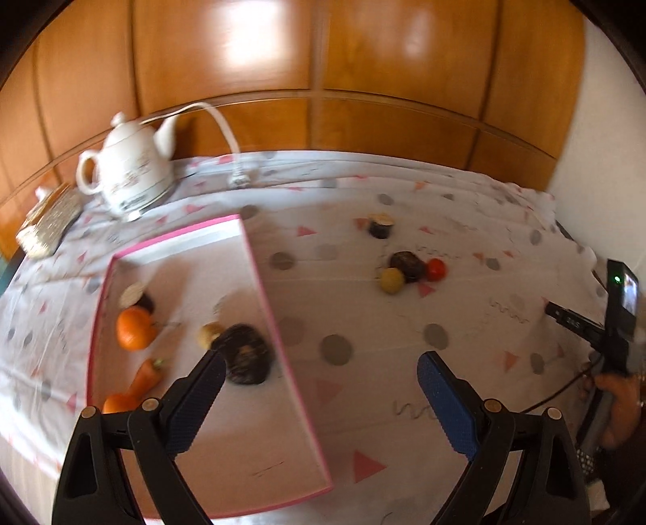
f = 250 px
Input: What distance separates the white kettle at (x=131, y=174) from the camera?
Output: 29.8 centimeters
Input: Which one is farther, camera-wise: the yellow-green fruit at (x=392, y=281) or the point at (x=307, y=177)?
Output: The point at (x=307, y=177)
Input: The red tomato at (x=435, y=269): more than 15 centimeters from the lens or not? (yes/no)
Output: Yes
Input: How much is the distance from the red tomato at (x=435, y=269) to the point at (x=379, y=486)?
Output: 23.2 centimeters
Input: distance camera the small yellowish fruit at (x=209, y=334)
Output: 18.7 centimeters
Input: From the camera's point of view, is the pink-rimmed tray at (x=259, y=283) more than 40 centimeters away? (yes/no)
Output: No
Input: Is the dark fruit at (x=244, y=355) set back farther from the camera than the point at (x=229, y=320)? (yes/no)
Output: No
Input: Give the depth of the point at (x=409, y=421) relative to the camera.
Output: 16.9 centimeters
